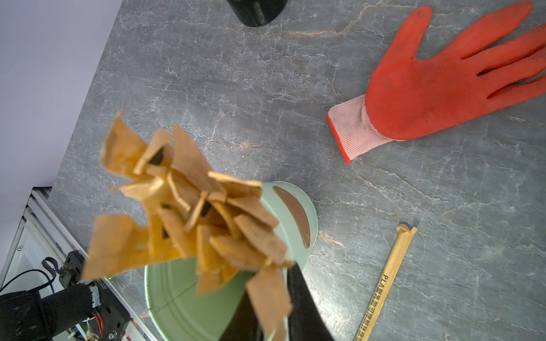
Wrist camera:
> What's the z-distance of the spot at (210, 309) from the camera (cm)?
Roughly 15.8 centimeters.
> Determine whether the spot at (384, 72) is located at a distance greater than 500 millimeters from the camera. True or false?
false
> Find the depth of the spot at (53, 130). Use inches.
Depth: 17.1 inches.
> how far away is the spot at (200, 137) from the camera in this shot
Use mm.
Its depth is about 319 millimeters.
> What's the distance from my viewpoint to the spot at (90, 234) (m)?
It's about 0.395 meters away.
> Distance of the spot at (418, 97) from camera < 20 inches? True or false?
true
